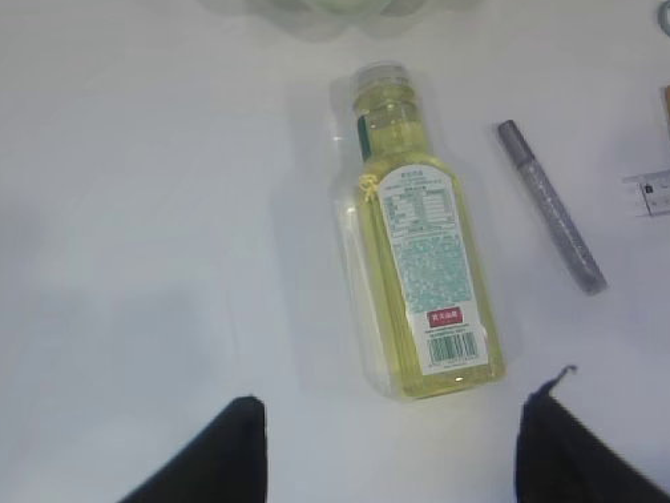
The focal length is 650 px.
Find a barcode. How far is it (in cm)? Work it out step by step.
Location: (455, 346)
Opposite edges: (429, 351), (476, 344)
Size in the image = sqrt((476 - 429)^2 + (351 - 344)^2) = 48 px
Actual size: about 2.6 cm
Depth = focal length * actual size / size in the image = 650 * 2.6 / 48 = 35.2 cm
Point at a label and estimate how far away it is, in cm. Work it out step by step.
Location: (416, 193)
Opposite edges: (410, 166), (454, 369)
Size in the image = sqrt((454 - 410)^2 + (369 - 166)^2) = 208 px
Actual size: about 11.6 cm
Depth = focal length * actual size / size in the image = 650 * 11.6 / 208 = 36.2 cm
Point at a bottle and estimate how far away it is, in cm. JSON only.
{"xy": [428, 293], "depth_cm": 35.2}
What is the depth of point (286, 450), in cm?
38.0
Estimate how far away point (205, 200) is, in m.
0.414
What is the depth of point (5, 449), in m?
0.361
